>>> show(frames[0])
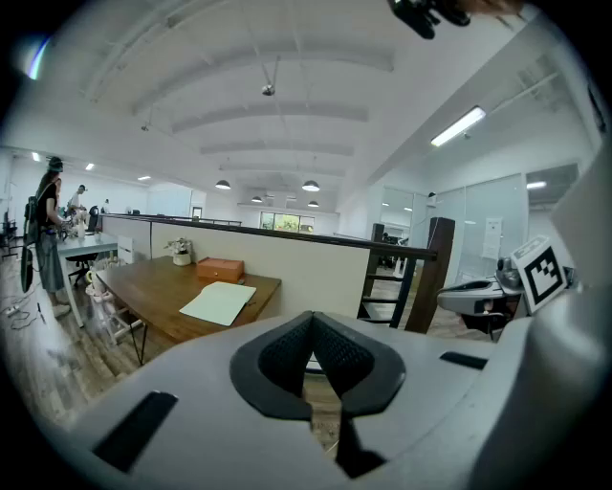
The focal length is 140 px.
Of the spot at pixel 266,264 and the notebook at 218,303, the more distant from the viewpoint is the spot at pixel 266,264.
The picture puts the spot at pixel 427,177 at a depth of 3.2 metres.
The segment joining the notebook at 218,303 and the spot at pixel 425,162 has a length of 5.0 metres.
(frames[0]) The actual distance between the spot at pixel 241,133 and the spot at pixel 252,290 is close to 4.5 metres.
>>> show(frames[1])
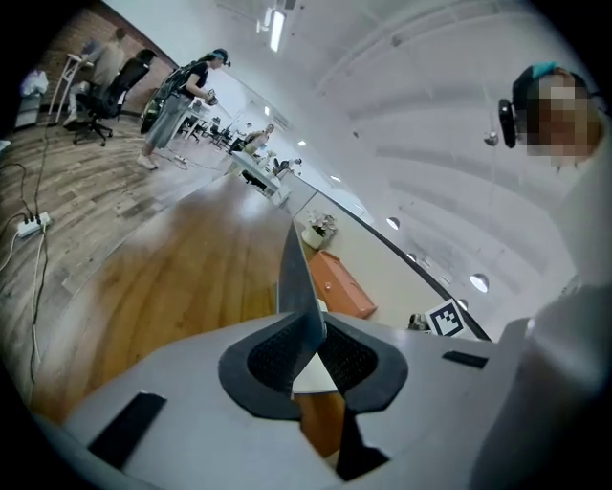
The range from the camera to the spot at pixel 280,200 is 1.3 metres.
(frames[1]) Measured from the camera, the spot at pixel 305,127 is 3.5 metres away.
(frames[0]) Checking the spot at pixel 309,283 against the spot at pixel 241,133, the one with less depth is the spot at pixel 309,283.
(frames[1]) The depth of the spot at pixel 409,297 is 0.4 metres.
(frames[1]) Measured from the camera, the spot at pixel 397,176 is 4.0 metres away.
